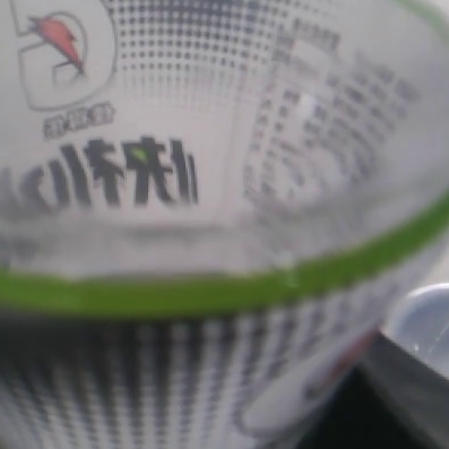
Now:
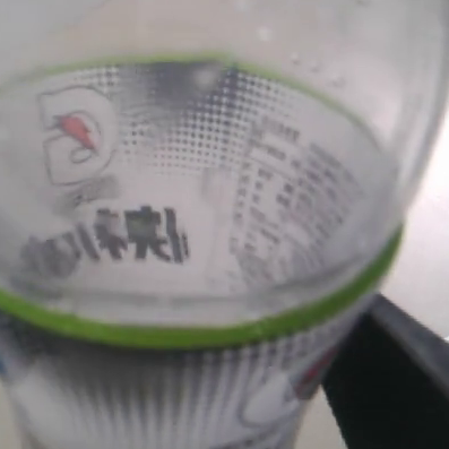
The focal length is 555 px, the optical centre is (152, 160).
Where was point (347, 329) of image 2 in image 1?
on the gripper
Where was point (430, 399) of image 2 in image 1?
on the gripper
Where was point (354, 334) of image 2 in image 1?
on the gripper
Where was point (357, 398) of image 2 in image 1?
on the gripper
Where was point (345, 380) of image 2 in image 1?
on the gripper
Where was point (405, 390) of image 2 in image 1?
on the gripper
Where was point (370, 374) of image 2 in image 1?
on the gripper
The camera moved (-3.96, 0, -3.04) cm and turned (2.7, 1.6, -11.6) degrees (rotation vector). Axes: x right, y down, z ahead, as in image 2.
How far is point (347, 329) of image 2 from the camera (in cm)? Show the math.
Match in image 1: it moves with the camera, so can't triangulate
Depth by eye ~ 10.2 cm
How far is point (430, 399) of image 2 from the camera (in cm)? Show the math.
Match in image 1: it moves with the camera, so can't triangulate
Depth by eye ~ 7.6 cm
